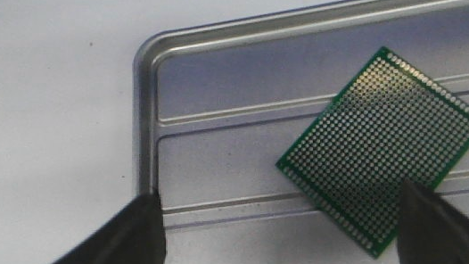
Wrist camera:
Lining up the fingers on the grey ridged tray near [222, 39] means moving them 31 mm to the left and 19 mm up.
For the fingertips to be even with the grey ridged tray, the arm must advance 134 mm.
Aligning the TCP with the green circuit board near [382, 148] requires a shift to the right.
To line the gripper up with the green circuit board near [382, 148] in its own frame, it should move 47 mm to the right and 21 mm down.
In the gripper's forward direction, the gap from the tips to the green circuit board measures 86 mm.
